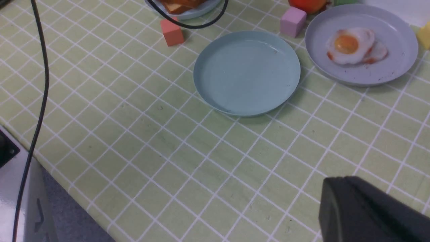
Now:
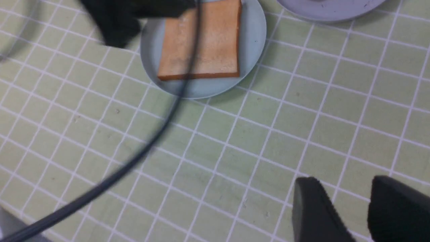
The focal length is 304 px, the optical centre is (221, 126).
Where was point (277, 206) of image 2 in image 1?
[278, 214]
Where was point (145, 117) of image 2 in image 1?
[183, 118]
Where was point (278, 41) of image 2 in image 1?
[305, 88]
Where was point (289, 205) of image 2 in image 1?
[289, 215]
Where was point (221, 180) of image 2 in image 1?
[235, 182]
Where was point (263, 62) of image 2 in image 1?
[290, 101]
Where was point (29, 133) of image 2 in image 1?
[79, 107]
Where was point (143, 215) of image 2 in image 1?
[161, 194]
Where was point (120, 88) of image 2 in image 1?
[168, 91]
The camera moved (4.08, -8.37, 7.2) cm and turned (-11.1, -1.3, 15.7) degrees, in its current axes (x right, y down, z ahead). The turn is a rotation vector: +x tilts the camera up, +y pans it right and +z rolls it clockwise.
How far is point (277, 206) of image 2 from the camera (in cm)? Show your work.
In image 1: (278, 214)
Lens distortion: small
Without the rotation = (278, 214) rotated by (11.1, 1.3, -15.7) degrees = (297, 135)
Disparity in y = 135 − 206 = -71 px
Pixels from centre = 135 − 126 = 9 px
Depth = (focal length × move down − pixels from centre × move ahead) / disparity = (304 × (-8.37) − 9 × 7.2) / (-71) = (-2544.48 − 64.8) / (-71) = -2609.28 / (-71) = 36.8 cm
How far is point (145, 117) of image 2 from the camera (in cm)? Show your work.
In image 1: (183, 118)
Lens distortion: small
Without the rotation = (183, 118) rotated by (11.1, 1.3, -15.7) degrees = (180, 69)
Disparity in y = 69 − 117 = -48 px
Pixels from centre = 69 − 126 = -57 px
Depth = (focal length × move down − pixels from centre × move ahead) / disparity = (304 × (-8.37) − (-57) × 7.2) / (-48) = (-2544.48 − (-410.4)) / (-48) = -2134.08 / (-48) = 44.5 cm
